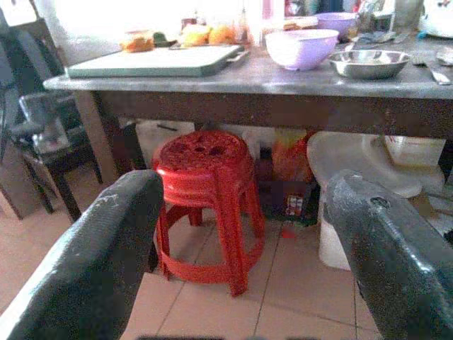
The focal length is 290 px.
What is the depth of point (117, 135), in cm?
75.3
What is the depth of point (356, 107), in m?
0.475
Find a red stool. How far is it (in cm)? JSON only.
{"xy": [204, 191], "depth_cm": 75.5}
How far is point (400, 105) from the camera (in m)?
0.454
